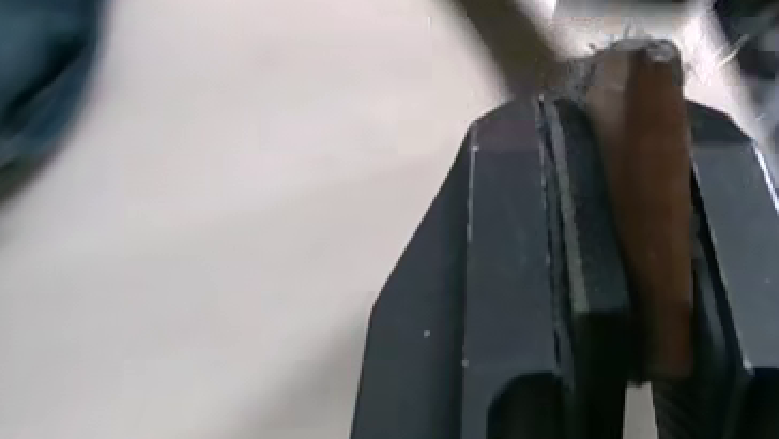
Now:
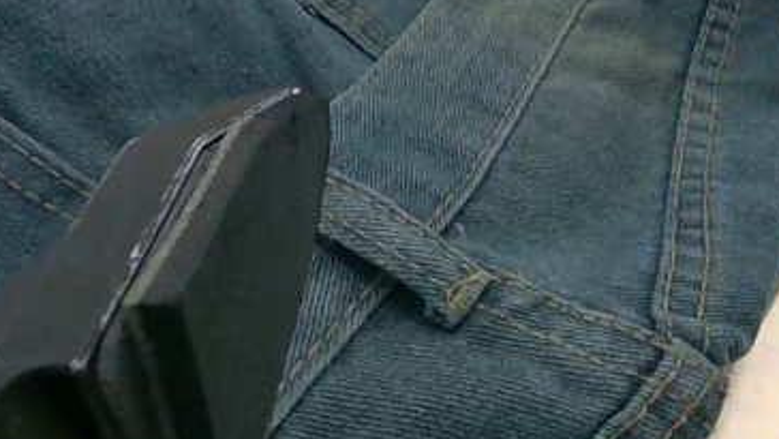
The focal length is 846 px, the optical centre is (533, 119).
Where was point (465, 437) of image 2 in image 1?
out of view
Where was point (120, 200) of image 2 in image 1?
on the gripper
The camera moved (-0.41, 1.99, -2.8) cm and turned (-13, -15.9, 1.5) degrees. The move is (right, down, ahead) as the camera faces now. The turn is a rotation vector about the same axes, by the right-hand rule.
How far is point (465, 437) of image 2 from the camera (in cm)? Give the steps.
In image 1: out of view, so can't triangulate
Depth by eye ≈ 15.9 cm
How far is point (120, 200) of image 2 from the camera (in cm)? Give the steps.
In image 1: it moves with the camera, so can't triangulate
Depth by eye ≈ 6.8 cm
